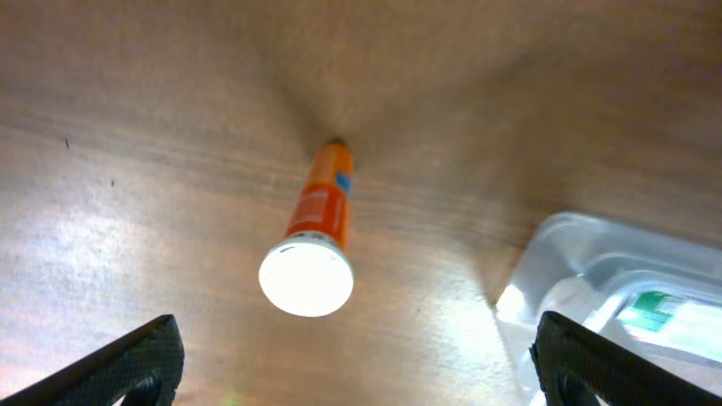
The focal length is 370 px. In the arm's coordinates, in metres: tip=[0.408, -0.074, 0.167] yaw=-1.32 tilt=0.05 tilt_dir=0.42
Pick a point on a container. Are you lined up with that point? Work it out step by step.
Container: pixel (307, 272)
Where the gripper would land: (363, 150)
Gap right in the picture ≈ -0.020 m
Gap up in the picture ≈ -0.008 m
Picture right, in the arm's axes = (cos(yaw), sin(yaw)) = (cos(-1.32), sin(-1.32)) = (0.248, -0.969)
Picture up, in the arm's axes = (-sin(yaw), cos(yaw)) = (0.969, 0.248)
Move = gap right × picture right + gap up × picture up = -0.020 × (0.248, -0.969) + (-0.008) × (0.969, 0.248) = (-0.013, 0.017) m
New position = tip + move = (0.408, -0.074) + (-0.013, 0.017) = (0.395, -0.057) m
Length of the move = √((-0.013)² + 0.017²) = 0.021 m
Lined up (within 0.02 m)? 0.021 ≥ 0.02, so no
